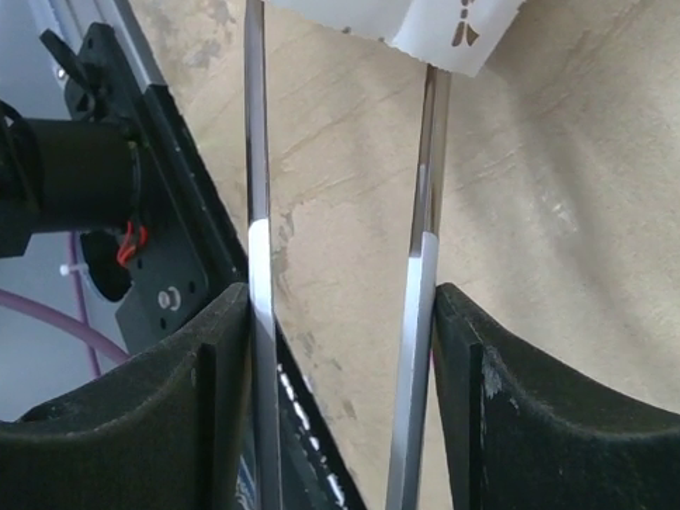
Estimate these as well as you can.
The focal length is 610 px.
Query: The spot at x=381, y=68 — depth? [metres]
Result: The spot at x=381, y=68 sits about 0.234 m away.
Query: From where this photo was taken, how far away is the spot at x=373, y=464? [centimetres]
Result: Close to 26.1 cm.
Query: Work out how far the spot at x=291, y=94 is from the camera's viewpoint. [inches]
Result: It's 10.7 in away.
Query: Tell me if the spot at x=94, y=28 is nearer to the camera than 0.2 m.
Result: No
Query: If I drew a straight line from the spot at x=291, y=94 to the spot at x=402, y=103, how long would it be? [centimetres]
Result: About 6.5 cm apart.
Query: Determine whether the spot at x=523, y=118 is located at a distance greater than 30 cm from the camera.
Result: No
